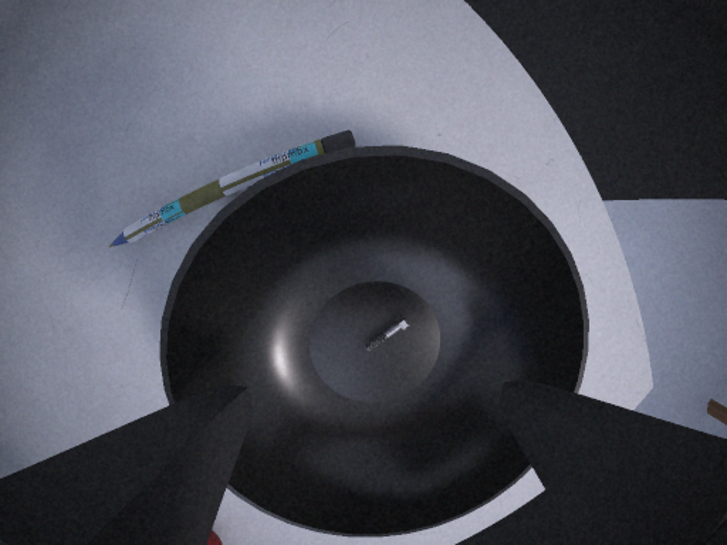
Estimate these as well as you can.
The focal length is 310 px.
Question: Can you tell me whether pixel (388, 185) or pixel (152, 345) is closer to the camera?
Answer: Pixel (388, 185).

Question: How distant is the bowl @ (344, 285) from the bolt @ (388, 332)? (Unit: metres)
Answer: Approx. 0.030 m.

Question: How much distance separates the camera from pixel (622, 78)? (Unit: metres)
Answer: Approx. 0.290 m.

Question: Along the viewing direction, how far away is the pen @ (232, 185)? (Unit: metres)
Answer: Approx. 0.127 m.

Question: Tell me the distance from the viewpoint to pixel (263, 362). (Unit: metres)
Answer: Approx. 0.137 m.

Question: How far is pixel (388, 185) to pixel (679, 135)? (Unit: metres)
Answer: Approx. 0.516 m.

